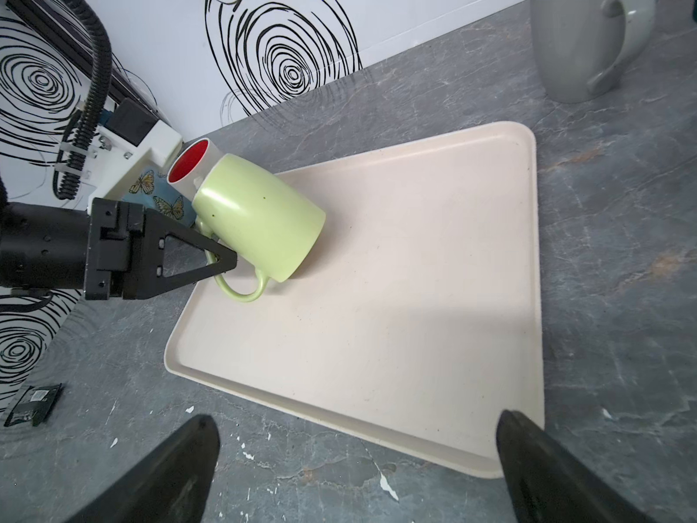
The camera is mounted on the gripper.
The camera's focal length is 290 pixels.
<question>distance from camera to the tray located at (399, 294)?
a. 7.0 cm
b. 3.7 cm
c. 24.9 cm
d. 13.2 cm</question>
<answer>c.</answer>
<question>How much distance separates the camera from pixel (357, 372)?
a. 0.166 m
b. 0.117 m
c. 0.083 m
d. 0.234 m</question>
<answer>d.</answer>
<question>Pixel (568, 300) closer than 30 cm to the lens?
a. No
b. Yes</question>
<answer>b.</answer>
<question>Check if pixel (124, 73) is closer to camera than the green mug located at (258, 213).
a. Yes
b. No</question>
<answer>b.</answer>
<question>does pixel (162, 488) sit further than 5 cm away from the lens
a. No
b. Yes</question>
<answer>b.</answer>
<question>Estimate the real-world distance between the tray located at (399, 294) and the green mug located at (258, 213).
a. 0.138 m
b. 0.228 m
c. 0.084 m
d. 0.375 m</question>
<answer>a.</answer>
